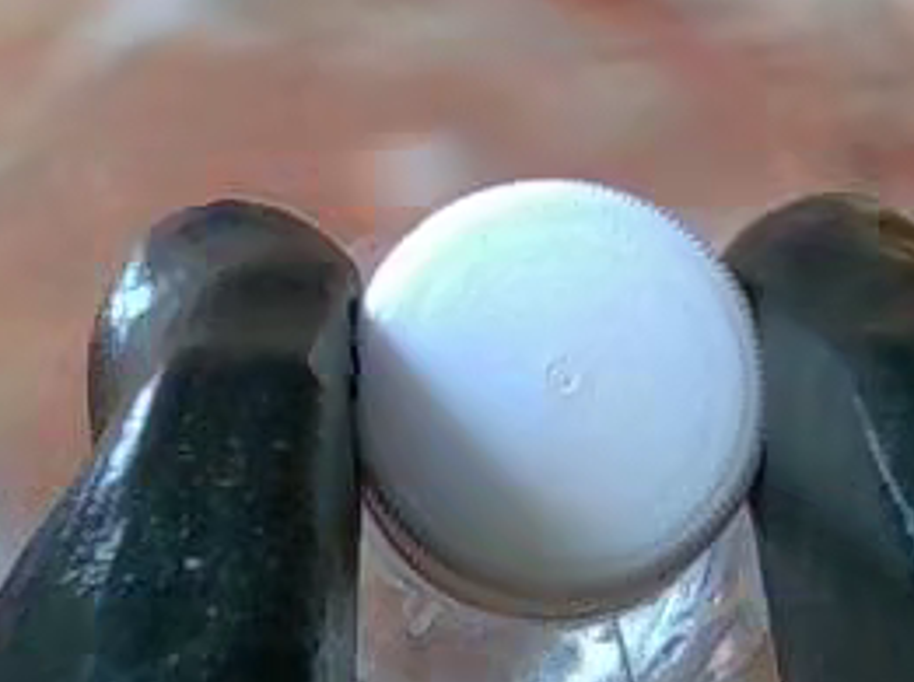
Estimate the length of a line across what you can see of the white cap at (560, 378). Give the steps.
True span ≈ 2.9 cm
Edges: (560, 183), (560, 610)
Span in pixels = 610 - 183 = 427 px
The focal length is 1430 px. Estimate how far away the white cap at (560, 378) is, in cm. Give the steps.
Depth = focal length × true span / span in pixels = 1430 × 2.9 / 427 = 9.7 cm
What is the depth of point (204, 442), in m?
0.07
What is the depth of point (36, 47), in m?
0.26
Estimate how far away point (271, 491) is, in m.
0.06
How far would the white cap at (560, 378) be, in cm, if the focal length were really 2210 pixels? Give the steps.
Depth = focal length × true span / span in pixels = 2210 × 2.9 / 427 = 15.0 cm
